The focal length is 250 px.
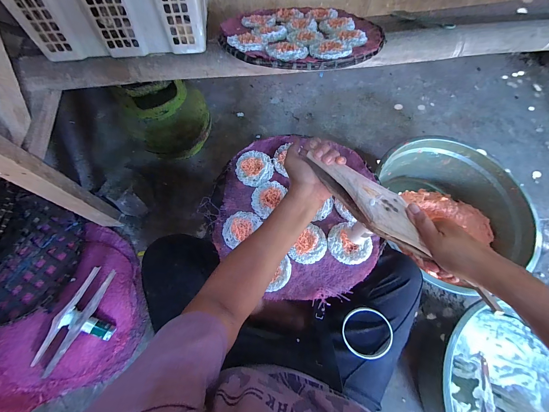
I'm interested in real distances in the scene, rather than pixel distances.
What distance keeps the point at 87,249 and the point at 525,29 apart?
1248 millimetres

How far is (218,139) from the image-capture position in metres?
0.902

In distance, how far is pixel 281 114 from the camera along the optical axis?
0.970m

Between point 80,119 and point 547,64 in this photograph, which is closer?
point 80,119

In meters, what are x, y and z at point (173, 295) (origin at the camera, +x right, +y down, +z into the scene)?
(-0.202, 0.178, 0.495)

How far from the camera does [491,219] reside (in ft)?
2.377

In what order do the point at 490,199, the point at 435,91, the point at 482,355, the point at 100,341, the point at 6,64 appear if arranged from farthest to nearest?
the point at 435,91 → the point at 490,199 → the point at 100,341 → the point at 482,355 → the point at 6,64

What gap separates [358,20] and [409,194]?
0.499 metres

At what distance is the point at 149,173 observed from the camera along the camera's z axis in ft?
2.687

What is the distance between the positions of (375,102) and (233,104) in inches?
22.42

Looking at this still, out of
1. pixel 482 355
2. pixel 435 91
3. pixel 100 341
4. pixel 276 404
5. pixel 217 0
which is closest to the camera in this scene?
pixel 276 404

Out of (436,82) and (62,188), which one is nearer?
(62,188)

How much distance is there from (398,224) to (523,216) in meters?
0.554

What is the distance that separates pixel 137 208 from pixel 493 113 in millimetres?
1347

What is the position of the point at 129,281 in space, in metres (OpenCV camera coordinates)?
(-0.400, 0.208, 0.686)

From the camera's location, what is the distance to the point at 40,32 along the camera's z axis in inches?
17.74

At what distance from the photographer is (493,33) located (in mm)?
589

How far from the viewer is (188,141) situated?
2.459 ft

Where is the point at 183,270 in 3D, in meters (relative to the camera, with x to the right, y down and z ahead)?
(-0.184, 0.131, 0.506)

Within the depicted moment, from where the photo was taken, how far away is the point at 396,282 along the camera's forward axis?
0.482 m

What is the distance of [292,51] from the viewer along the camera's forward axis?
0.474 m

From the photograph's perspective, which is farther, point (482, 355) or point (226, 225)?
point (482, 355)

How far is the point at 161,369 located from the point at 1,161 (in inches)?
18.60
